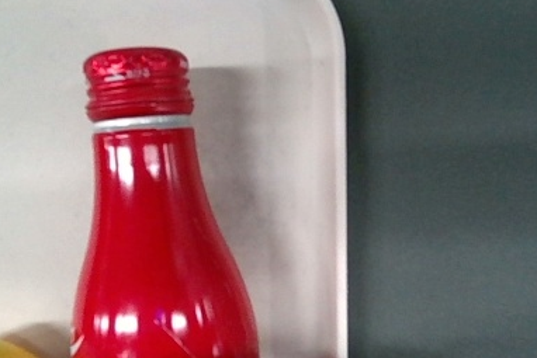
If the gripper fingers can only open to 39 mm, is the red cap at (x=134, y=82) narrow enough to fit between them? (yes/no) Yes.
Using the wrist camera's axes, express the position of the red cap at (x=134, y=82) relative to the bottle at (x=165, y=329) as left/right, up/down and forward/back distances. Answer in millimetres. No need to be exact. 8 mm left; 60 mm up; 3 mm forward.
